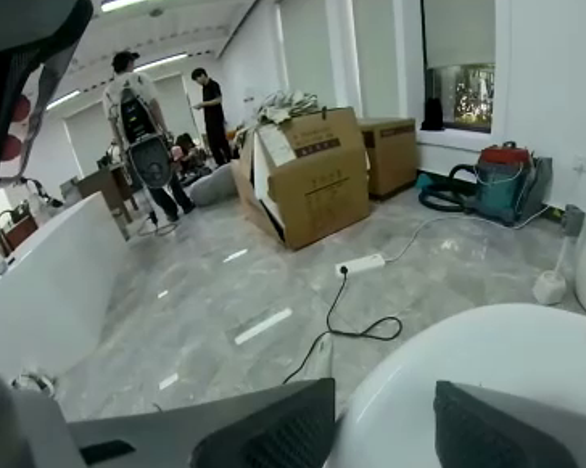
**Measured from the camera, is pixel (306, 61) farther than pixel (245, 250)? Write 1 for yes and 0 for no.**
1

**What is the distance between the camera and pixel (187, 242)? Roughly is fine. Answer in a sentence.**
The camera is 2.0 metres from pixel (187, 242).

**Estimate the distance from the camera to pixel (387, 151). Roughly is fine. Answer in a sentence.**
That's 1.6 metres.

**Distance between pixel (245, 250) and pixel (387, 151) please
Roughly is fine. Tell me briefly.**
1.2 metres

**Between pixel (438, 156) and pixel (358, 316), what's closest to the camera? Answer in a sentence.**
Pixel (358, 316) is the nearer one.

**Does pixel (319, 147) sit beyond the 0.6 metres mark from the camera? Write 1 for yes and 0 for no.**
1

